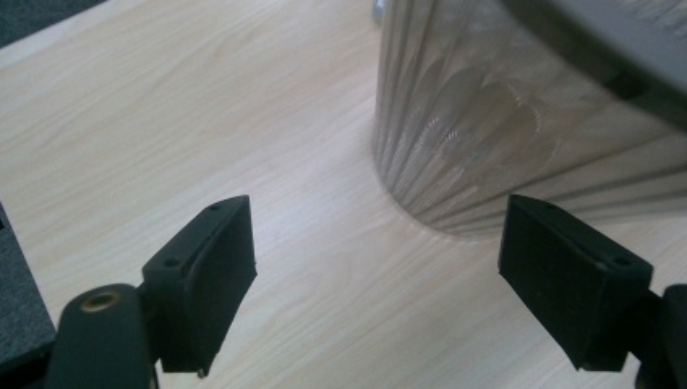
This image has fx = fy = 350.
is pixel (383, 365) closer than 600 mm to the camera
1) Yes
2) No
1
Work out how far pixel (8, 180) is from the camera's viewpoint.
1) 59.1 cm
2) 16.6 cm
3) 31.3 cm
3
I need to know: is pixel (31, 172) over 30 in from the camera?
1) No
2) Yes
1
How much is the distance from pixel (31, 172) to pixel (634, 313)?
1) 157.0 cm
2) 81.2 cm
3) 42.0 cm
3
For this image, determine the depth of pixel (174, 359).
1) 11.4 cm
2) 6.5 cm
2
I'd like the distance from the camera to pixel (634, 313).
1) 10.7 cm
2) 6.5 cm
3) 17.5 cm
2
